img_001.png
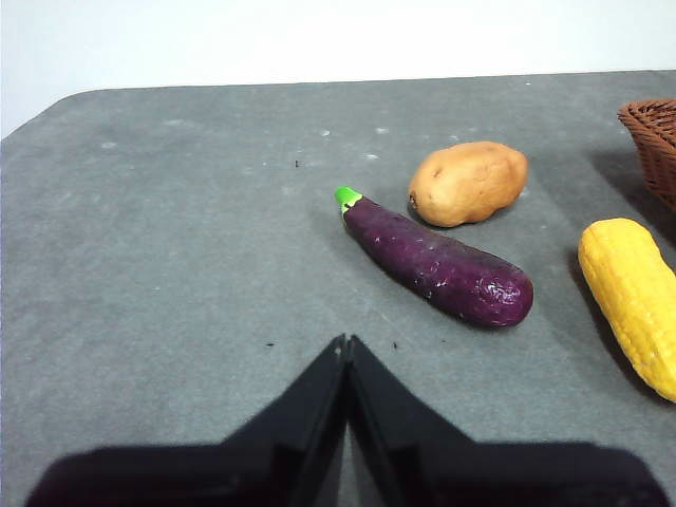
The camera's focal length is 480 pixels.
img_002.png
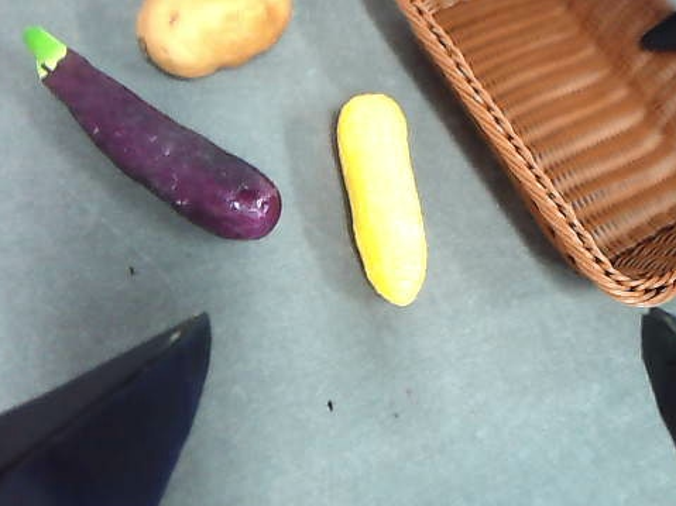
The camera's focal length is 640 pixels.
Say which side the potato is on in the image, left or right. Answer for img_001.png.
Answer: Right
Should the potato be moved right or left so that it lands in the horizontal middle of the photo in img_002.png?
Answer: Right
